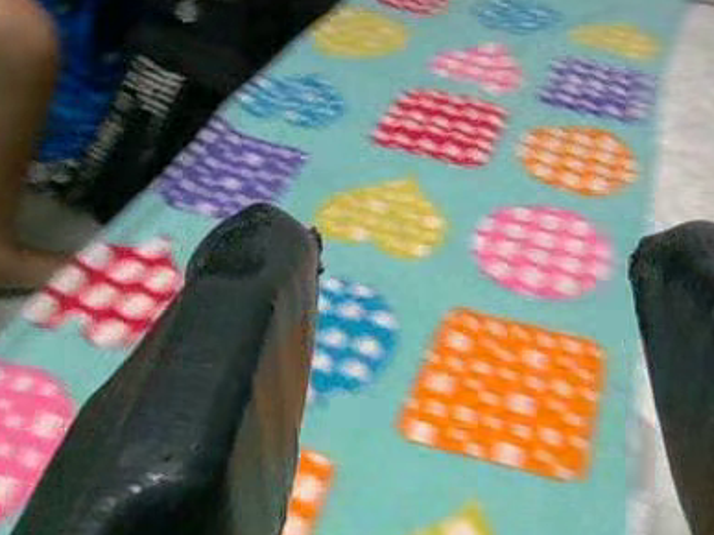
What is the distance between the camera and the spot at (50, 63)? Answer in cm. 93.2 centimeters
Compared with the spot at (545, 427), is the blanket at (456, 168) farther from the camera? Yes
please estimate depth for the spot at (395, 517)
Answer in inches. 19.1 inches
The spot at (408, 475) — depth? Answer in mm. 508 millimeters
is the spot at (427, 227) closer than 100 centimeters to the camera Yes
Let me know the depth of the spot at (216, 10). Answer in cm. 113.6 centimeters
